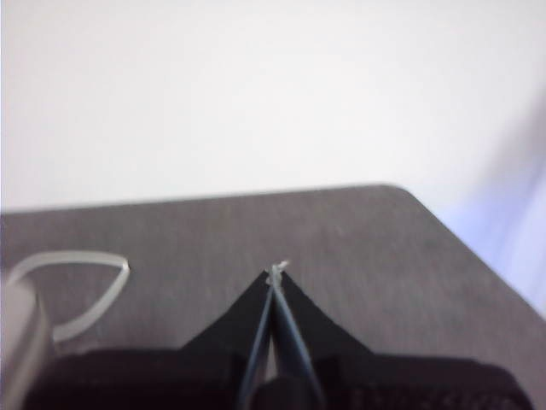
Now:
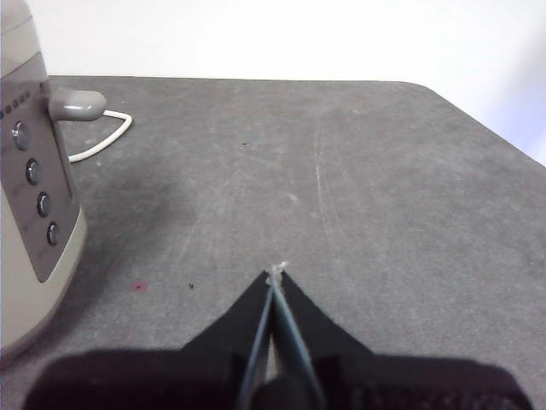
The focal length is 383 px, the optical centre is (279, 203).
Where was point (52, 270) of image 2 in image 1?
out of view
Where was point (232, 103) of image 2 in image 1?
[224, 230]
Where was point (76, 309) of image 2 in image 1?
out of view
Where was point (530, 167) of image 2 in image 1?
[505, 297]
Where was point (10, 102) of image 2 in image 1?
out of view
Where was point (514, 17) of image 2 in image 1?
[481, 124]
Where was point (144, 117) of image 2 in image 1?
[141, 260]
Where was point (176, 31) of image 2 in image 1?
[169, 162]
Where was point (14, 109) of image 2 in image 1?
out of view
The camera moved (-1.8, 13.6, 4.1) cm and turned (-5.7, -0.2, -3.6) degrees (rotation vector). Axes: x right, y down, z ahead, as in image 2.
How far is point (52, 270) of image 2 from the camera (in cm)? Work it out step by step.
Same point in image 1: out of view, so can't triangulate
Depth by eye ~ 23.0 cm
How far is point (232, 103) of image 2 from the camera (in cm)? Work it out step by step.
Same point in image 1: (224, 230)
Lens distortion: small
Corrected for the turn = (224, 230) rotated by (5.7, 0.2, 3.6) degrees = (225, 188)
Parallax in y = 188 - 103 = 85 px
Pixels from centre = 188 - 203 = -15 px
Depth = (focal length * move down - pixels from centre * move ahead) / parallax = (383 * 13.6 - (-15) * 4.1) / 85 = (5208.8 - (-61.5)) / 85 = 5270.3 / 85 = 62.0 cm
